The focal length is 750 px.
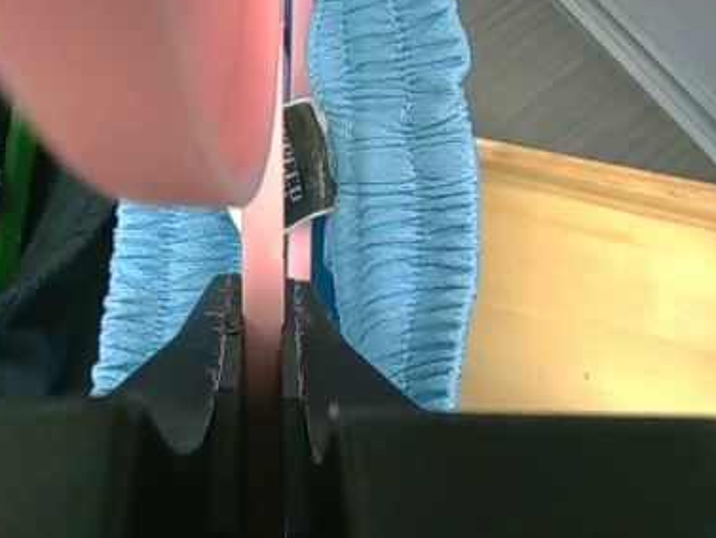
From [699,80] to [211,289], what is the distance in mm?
570

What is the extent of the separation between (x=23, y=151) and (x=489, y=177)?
15.79 inches

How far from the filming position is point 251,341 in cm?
10.7

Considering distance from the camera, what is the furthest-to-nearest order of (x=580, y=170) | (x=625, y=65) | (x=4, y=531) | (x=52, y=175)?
(x=625, y=65)
(x=580, y=170)
(x=52, y=175)
(x=4, y=531)

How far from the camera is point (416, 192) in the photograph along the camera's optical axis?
0.503 ft

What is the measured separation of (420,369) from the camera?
153mm

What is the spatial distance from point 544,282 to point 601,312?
0.044 meters

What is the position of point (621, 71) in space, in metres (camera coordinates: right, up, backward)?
(0.211, 0.159, -0.608)

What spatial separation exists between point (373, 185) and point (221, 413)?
7.8cm

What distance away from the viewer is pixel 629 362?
54.1 cm

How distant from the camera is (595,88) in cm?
60.7

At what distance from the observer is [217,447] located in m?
0.078

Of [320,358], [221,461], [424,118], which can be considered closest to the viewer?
[221,461]

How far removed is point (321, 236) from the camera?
0.502 ft

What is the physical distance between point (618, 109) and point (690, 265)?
0.135m

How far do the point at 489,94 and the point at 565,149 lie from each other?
7.6 centimetres

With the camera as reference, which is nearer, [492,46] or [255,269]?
[255,269]

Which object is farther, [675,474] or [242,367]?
[242,367]

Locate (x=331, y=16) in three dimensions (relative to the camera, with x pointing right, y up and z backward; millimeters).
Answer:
(-6, 53, -151)

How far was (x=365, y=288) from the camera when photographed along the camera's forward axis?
0.154 meters

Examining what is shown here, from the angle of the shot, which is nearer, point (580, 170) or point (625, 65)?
point (580, 170)

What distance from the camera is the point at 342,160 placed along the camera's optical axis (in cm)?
15.3

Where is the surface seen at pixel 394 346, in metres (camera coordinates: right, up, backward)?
(0.007, -0.015, -0.153)
